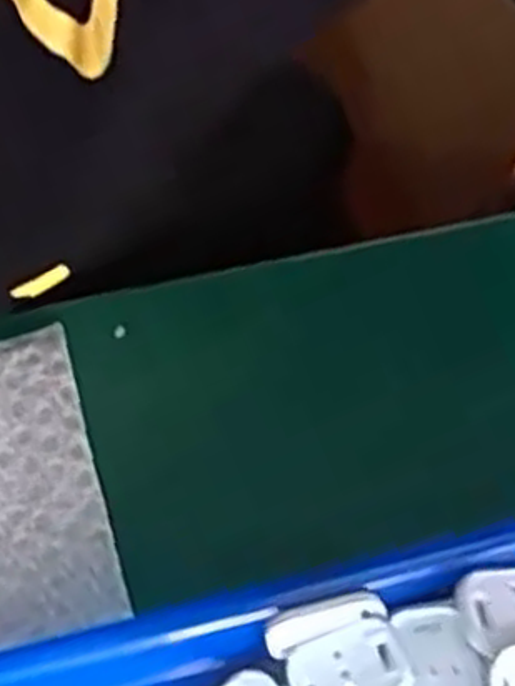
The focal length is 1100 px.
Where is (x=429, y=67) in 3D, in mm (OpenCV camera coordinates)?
(77, -122, 511)

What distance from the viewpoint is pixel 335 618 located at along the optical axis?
0.366 meters

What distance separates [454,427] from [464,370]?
22 mm

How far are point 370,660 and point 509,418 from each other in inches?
4.38

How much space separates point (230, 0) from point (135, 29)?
28 mm

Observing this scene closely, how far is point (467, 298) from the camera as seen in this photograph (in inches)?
16.61

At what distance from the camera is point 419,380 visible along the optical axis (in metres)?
0.432

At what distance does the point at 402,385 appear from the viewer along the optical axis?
43.4cm

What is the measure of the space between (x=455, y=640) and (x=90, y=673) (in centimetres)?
12.5

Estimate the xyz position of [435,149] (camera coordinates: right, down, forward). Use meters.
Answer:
(0.081, -0.088, 0.517)

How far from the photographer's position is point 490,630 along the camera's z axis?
352mm

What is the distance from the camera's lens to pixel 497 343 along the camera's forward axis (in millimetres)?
417

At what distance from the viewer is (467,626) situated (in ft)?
1.159

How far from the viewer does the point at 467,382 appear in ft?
1.390

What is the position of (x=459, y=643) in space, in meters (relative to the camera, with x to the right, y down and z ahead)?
(0.066, 0.099, 0.354)

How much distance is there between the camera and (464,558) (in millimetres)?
360

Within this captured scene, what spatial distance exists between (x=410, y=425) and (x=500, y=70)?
165mm
